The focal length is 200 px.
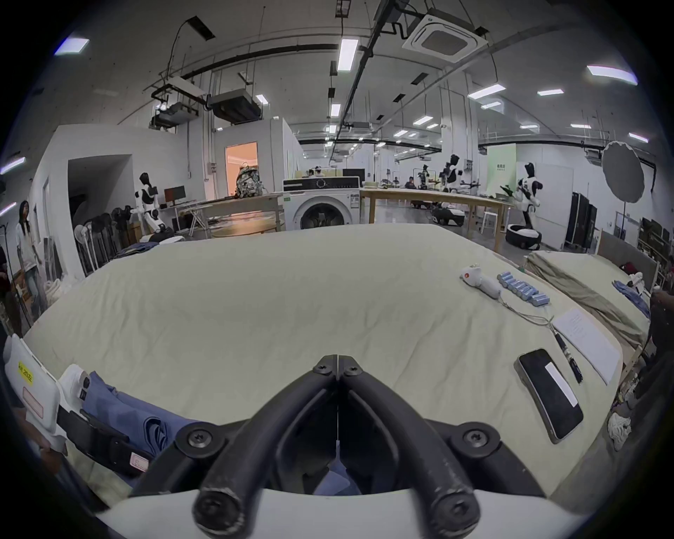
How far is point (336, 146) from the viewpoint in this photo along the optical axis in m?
7.272

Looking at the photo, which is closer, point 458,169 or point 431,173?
point 458,169

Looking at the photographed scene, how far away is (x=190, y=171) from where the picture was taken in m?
4.506

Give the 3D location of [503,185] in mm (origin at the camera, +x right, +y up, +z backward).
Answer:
(3854, 1930, -3268)

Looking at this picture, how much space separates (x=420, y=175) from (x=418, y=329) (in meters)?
7.012

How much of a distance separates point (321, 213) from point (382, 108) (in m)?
8.813

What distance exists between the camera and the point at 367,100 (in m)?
6.613

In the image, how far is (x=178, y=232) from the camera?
4097 mm

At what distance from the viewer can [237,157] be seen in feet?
18.463

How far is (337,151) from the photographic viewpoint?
7344mm

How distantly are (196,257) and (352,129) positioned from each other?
28.702 ft

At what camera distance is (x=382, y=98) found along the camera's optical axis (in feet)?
21.502

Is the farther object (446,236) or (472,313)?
(446,236)

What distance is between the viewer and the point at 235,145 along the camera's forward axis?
5.119 meters

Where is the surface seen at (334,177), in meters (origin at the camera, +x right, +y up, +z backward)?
(-0.016, 0.688, -1.397)

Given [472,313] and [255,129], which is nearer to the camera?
[472,313]

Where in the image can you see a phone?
(550,393)

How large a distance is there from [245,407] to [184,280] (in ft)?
1.626

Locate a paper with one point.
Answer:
(583, 339)
